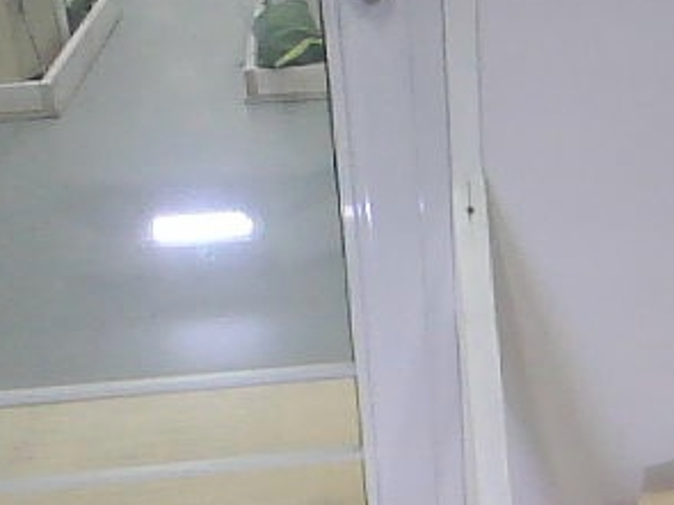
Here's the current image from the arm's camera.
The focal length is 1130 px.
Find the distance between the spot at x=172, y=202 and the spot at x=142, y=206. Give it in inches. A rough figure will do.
1 inch

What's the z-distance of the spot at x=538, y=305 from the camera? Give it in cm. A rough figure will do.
115 centimeters

